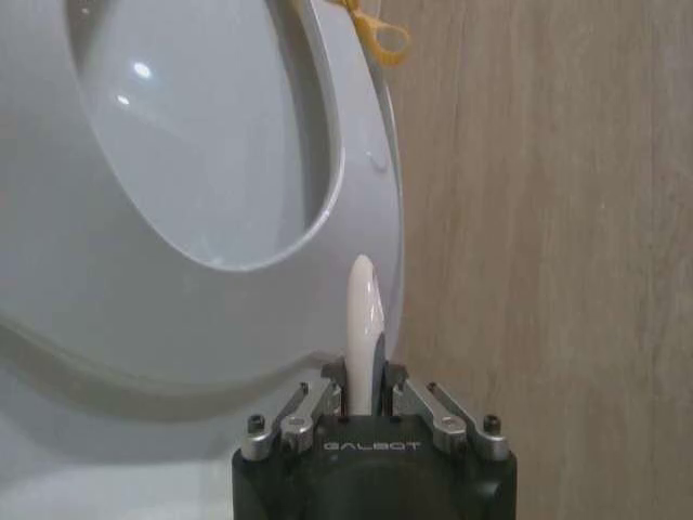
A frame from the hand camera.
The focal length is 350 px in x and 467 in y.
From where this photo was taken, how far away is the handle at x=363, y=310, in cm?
18.4 centimeters

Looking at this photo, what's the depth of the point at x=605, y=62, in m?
0.554 meters

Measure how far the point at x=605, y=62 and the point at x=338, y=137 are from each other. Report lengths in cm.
50.1 centimeters

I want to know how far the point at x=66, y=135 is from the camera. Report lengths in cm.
16.0 centimeters

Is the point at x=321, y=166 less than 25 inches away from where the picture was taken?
yes

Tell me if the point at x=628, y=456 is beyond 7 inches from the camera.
yes

